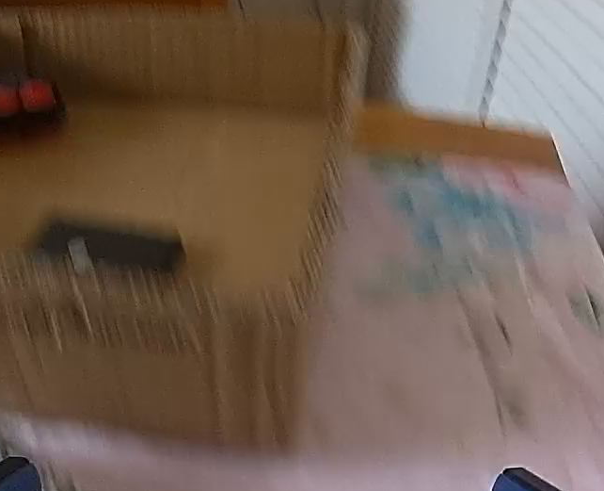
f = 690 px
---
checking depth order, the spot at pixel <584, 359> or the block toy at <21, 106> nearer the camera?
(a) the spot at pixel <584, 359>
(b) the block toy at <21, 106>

(a) the spot at pixel <584, 359>

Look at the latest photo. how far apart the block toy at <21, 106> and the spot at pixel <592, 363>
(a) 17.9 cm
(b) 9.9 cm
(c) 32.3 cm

(c) 32.3 cm

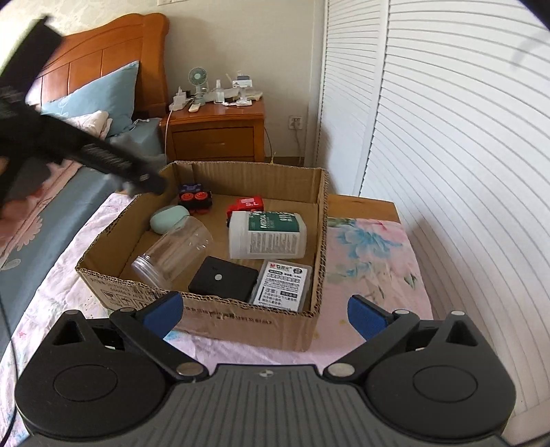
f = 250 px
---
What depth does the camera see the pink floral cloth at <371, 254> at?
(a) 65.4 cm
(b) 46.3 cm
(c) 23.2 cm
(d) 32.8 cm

(d) 32.8 cm

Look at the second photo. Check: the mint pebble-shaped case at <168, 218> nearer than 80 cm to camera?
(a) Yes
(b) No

(a) Yes

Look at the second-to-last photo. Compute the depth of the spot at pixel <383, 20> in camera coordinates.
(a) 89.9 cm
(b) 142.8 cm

(b) 142.8 cm

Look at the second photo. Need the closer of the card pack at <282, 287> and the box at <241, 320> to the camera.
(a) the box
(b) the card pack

(a) the box

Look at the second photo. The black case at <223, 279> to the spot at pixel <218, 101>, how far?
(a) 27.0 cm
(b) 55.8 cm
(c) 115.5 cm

(c) 115.5 cm

